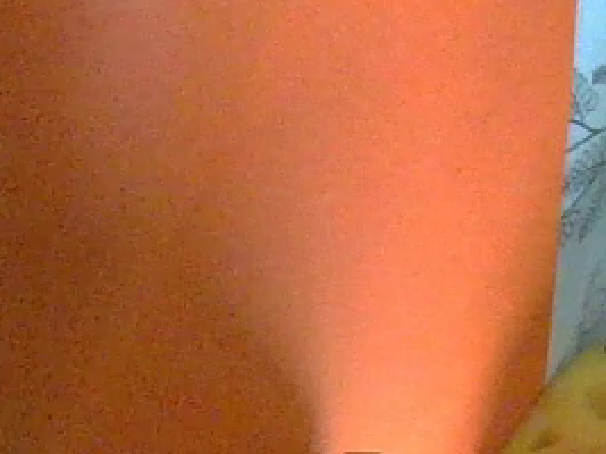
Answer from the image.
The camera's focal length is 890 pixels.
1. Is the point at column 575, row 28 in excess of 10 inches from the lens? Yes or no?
no
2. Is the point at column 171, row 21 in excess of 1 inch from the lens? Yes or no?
yes
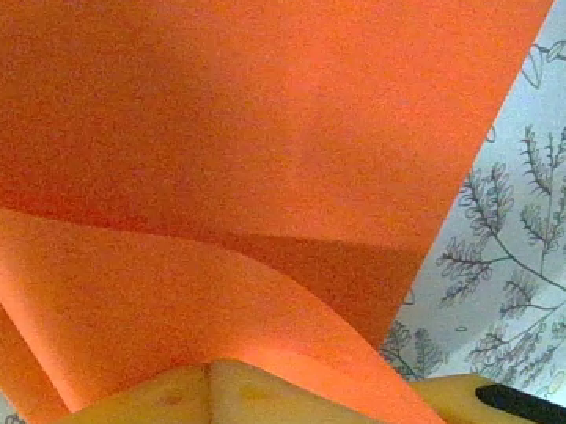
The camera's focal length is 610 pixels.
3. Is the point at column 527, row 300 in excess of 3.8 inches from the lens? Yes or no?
yes
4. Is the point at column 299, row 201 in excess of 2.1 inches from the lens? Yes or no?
yes
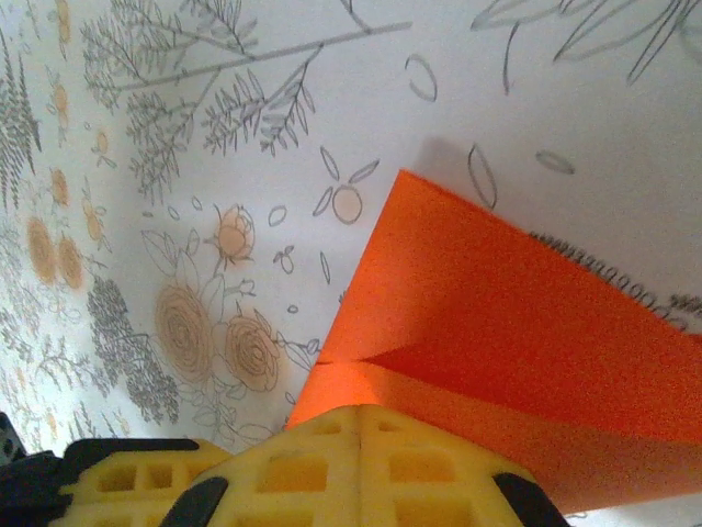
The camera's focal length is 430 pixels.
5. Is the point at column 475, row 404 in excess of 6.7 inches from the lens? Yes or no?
no
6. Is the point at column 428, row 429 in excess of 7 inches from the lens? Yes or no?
no
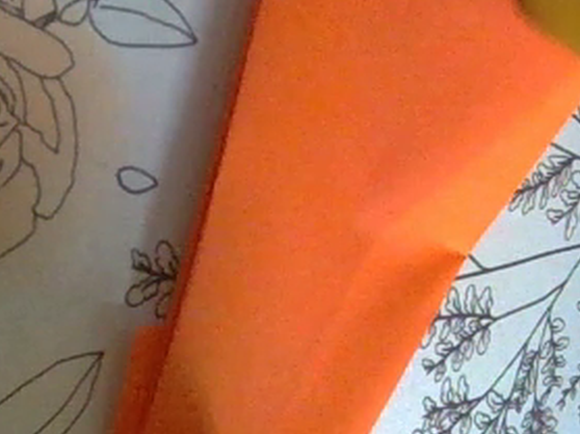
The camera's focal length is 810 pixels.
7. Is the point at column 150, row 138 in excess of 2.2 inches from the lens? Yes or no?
yes
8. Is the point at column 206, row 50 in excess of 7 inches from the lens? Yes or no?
no
